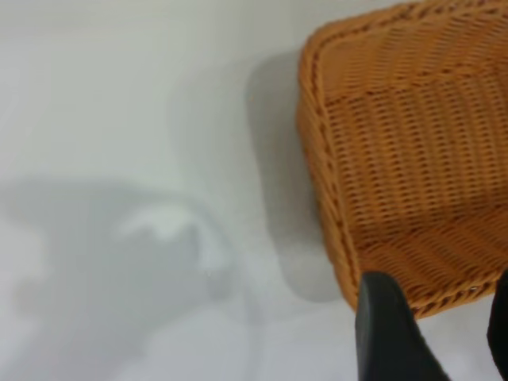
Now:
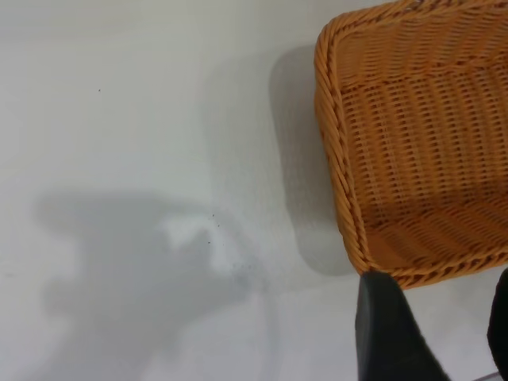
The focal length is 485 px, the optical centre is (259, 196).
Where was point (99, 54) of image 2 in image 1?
[54, 67]
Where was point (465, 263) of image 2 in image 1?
[463, 292]
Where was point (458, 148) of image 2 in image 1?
[446, 162]
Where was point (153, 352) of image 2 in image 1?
out of view
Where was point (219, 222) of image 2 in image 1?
[195, 251]
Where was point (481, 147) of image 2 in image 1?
[469, 160]
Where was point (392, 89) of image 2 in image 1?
[377, 100]
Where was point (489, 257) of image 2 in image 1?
[486, 283]
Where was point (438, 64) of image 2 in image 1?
[424, 73]
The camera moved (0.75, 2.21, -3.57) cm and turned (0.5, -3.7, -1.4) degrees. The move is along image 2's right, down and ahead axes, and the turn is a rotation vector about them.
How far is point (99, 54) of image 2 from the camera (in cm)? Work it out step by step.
In image 1: (54, 67)
Lens distortion: small
Corrected for the turn = (54, 67) rotated by (-0.5, 3.7, 1.4) degrees = (93, 70)
Shift in y = 70 − 54 = 16 px
Pixels from centre = 70 − 196 = -126 px
Depth = (focal length × move down − pixels from centre × move ahead) / shift = (485 × 2.21 − (-126) × (-3.57)) / 16 = (1071.85 − 449.82) / 16 = 622.03 / 16 = 38.9 cm
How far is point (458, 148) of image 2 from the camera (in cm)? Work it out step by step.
In image 1: (446, 162)
Lens distortion: small
Corrected for the turn = (446, 162) rotated by (-0.5, 3.7, 1.4) degrees = (484, 170)
Shift in x = 484 − 458 = 26 px
Pixels from centre = 484 − 259 = 225 px
Depth = (focal length × move right − pixels from centre × move ahead) / shift = (485 × 0.75 − 225 × (-3.57)) / 26 = (363.75 − (-803.25)) / 26 = 1167 / 26 = 44.9 cm
